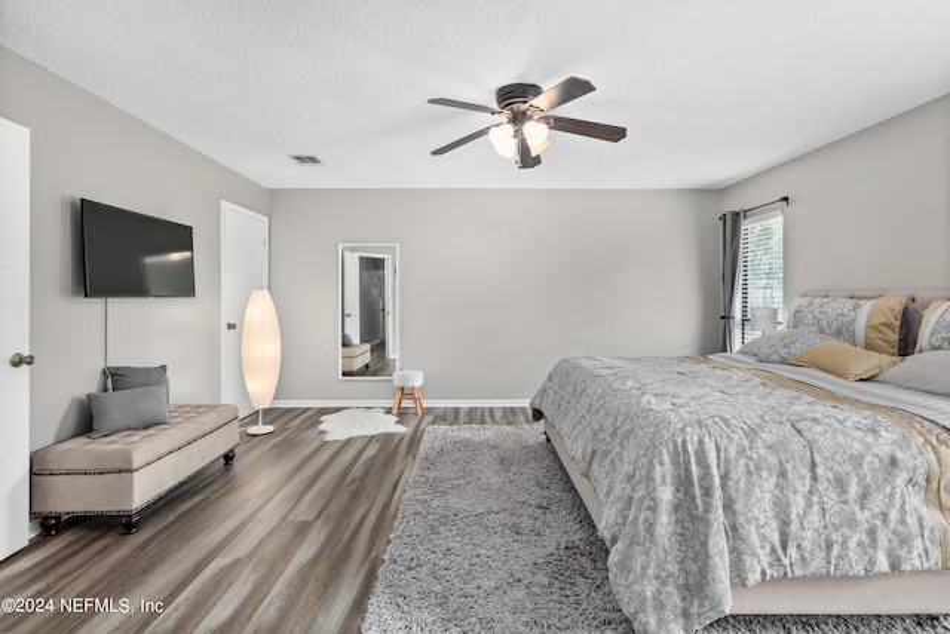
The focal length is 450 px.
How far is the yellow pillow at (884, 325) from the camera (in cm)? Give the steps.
Endpoints: (891, 295), (880, 353)
True size ≈ 39.6 cm
Apparent size = sqrt((891 - 880)^2 + (353 - 295)^2) = 59 px
Depth = focal length * true size / apparent size = 450 * 39.6 / 59 = 302.0 cm
